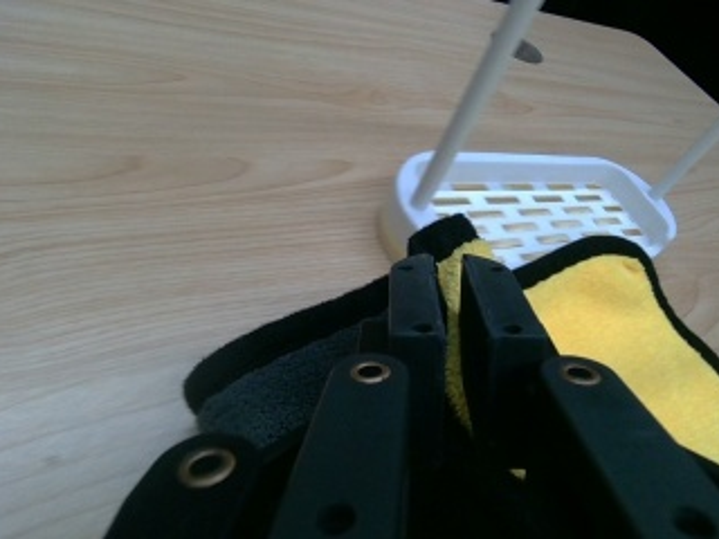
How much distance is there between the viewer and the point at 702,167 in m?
0.371

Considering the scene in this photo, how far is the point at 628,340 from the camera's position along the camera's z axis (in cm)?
21.4

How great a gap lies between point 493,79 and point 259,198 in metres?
0.107

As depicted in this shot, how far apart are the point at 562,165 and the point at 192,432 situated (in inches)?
8.65

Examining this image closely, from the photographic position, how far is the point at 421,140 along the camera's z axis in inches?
10.73

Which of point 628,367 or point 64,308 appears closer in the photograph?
point 64,308

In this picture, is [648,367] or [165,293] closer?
[165,293]

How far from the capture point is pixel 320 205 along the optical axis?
0.217 meters

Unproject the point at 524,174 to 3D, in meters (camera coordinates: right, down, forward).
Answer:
(0.086, -0.050, 0.249)

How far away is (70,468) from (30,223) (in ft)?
0.284

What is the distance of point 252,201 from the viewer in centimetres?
20.7

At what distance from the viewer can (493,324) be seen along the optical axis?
0.252 ft

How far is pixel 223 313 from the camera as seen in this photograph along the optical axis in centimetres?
17.1

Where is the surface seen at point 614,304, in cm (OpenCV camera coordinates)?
(12.1, 1.7, 22.2)

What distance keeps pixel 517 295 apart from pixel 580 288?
15.6cm

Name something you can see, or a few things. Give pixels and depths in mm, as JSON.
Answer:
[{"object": "fabric", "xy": [452, 297], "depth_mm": 104}]

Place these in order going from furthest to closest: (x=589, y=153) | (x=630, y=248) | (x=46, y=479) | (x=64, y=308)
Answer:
1. (x=589, y=153)
2. (x=630, y=248)
3. (x=64, y=308)
4. (x=46, y=479)

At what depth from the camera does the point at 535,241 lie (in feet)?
0.745
